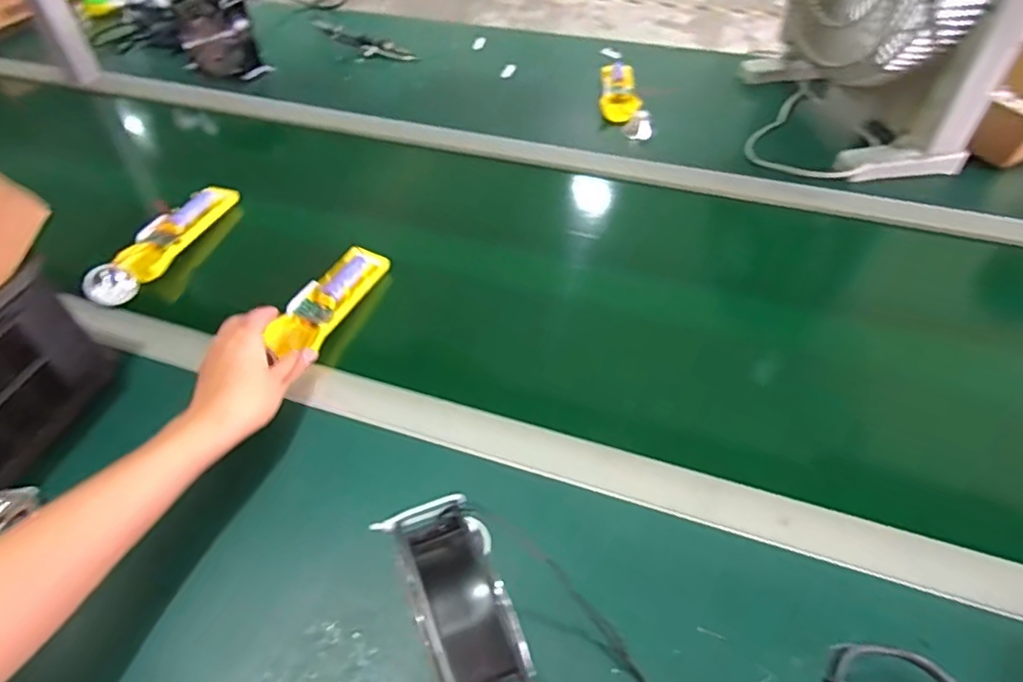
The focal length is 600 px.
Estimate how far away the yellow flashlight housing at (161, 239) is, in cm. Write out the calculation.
Edge pixels: (91, 300), (229, 188)
True span: about 20.9 cm
Span in pixels = sqrt((229 - 91)^2 + (300 - 188)^2) = 178 px
Depth = focal length * true span / span in pixels = 600 * 20.9 / 178 = 70.4 cm
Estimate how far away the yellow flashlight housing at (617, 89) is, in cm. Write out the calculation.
Edge pixels: (621, 61), (621, 126)
True span: about 9.8 cm
Span in pixels = 126 - 61 = 65 px
Depth = focal length * true span / span in pixels = 600 * 9.8 / 65 = 90.5 cm
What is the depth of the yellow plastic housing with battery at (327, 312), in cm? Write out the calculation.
Edge pixels: (371, 251), (271, 362)
True span: about 15.2 cm
Span in pixels = sqrt((371 - 271)^2 + (362 - 251)^2) = 149 px
Depth = focal length * true span / span in pixels = 600 * 15.2 / 149 = 61.2 cm
